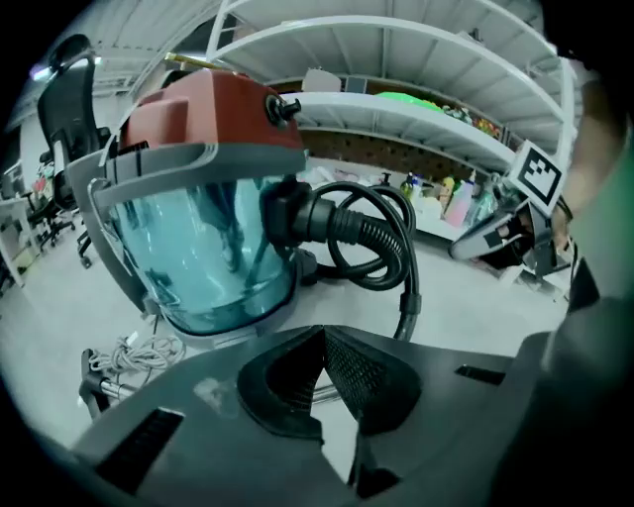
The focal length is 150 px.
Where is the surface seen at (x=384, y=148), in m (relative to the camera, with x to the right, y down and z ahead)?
(0.476, -0.796, 0.954)

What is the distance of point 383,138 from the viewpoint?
92.0cm

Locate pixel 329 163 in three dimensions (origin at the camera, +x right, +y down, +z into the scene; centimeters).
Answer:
(5.9, -71.1, 109.5)

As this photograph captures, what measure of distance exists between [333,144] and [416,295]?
124.4cm

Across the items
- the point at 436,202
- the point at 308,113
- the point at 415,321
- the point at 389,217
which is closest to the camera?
the point at 415,321

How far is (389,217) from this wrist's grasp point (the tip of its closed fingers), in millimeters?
329

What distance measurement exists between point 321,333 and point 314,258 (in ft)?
1.005

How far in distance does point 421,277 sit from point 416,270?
1.010 ft

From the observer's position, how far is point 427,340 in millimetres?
335

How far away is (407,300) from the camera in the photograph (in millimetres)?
286

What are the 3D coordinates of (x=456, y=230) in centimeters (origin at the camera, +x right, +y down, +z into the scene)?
(61.6, -10.4, 55.0)

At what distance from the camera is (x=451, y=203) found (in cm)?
56.6

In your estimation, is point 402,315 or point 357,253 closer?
point 402,315

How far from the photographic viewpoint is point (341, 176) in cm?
91.3

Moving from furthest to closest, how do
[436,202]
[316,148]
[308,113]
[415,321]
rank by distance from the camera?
[316,148]
[308,113]
[436,202]
[415,321]

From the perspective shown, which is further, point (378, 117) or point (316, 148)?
point (316, 148)

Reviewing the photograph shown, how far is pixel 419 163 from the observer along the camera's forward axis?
36.38 inches

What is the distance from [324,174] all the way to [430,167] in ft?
2.836

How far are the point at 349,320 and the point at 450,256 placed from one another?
72.4cm

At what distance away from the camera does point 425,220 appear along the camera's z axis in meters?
0.580

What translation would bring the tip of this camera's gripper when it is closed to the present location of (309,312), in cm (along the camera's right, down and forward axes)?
(-4.1, 10.7, 27.5)

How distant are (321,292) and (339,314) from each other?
84 mm

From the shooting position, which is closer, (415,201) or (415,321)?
(415,321)

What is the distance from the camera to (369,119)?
0.658 m

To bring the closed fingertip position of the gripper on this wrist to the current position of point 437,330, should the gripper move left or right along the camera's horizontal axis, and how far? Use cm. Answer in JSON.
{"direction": "right", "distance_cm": 34.0}

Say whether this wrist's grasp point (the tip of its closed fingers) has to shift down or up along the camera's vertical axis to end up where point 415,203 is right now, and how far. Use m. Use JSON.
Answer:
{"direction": "up", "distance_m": 0.288}

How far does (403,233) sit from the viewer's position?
13.24 inches
